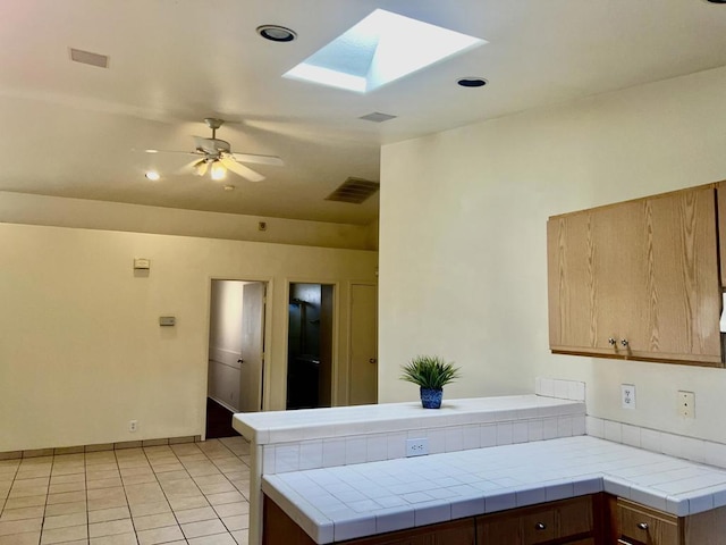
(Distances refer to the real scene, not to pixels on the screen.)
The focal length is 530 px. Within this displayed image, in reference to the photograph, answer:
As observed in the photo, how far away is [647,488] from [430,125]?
2.66 m

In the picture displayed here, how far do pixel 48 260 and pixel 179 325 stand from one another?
60.4 inches

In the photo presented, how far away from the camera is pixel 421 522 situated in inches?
69.6

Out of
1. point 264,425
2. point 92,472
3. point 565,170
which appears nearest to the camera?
point 264,425

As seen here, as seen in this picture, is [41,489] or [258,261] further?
[258,261]

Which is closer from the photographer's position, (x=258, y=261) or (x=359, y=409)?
(x=359, y=409)

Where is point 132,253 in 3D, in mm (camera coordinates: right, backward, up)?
(-2622, -6043, 213)

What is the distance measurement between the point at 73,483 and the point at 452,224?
4041 mm

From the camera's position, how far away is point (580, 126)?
3.06 meters

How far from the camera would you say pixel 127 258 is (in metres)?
6.02

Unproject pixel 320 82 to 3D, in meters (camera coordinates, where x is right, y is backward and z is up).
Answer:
(-0.26, -3.19, 1.14)

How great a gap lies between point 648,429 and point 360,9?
7.87 ft

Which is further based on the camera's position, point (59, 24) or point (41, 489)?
point (41, 489)

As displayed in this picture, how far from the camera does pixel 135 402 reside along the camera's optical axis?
6.00m

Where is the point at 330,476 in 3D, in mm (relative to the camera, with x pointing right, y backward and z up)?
(-127, -2088, -799)

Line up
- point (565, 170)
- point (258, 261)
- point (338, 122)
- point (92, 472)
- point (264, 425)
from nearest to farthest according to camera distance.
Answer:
point (264, 425) < point (565, 170) < point (338, 122) < point (92, 472) < point (258, 261)

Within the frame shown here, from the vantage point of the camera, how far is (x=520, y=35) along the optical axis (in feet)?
7.89

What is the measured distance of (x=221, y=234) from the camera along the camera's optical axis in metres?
6.96

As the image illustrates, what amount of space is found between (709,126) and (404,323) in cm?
243

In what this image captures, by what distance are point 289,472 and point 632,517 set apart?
4.41 ft

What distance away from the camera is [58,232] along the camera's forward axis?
18.8 ft

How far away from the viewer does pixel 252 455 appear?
2.13 metres

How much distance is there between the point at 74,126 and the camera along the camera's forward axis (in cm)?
450
